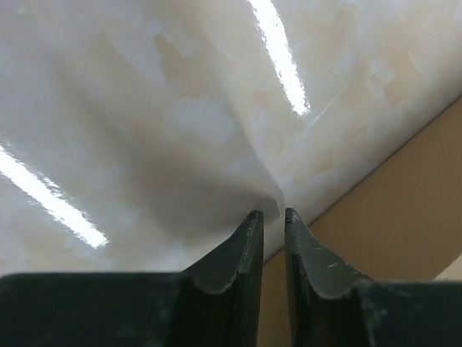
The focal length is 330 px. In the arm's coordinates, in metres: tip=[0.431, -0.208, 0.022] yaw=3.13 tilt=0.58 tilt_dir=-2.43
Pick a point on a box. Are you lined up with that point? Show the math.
Box: at (445, 210)
Where the gripper would land: (268, 212)
Offset right in the image: about 0.066 m
Offset up in the image: about 0.007 m
Image right, in the arm's axes = (cos(yaw), sin(yaw)) = (cos(3.13), sin(3.13)) = (-1.000, 0.012)
Image up, in the arm's axes = (-sin(yaw), cos(yaw)) = (-0.012, -1.000)
Move = offset right * image right + offset up * image up = 0.066 * (-1.000, 0.012) + 0.007 * (-0.012, -1.000) = (-0.066, -0.006) m
Target = tip + move = (0.431, -0.208) + (-0.066, -0.006) = (0.365, -0.214) m
Length of the move = sqrt((-0.066)^2 + (-0.006)^2) = 0.066 m
Lined up (within 0.02 m)? 0.066 >= 0.02, so no
